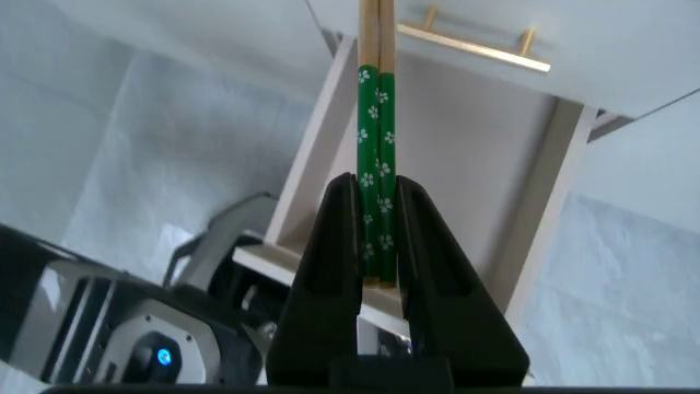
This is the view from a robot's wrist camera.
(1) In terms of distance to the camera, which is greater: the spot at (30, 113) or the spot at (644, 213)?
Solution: The spot at (30, 113).
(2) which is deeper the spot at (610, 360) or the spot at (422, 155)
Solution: The spot at (610, 360).
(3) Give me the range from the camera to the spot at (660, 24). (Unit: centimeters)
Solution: 24 cm.
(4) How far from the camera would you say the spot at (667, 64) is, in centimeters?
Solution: 28 cm.
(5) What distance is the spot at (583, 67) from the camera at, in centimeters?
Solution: 33 cm.
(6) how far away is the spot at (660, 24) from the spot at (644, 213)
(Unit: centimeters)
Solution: 66 cm.
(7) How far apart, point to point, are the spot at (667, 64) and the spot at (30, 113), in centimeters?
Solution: 129 cm.
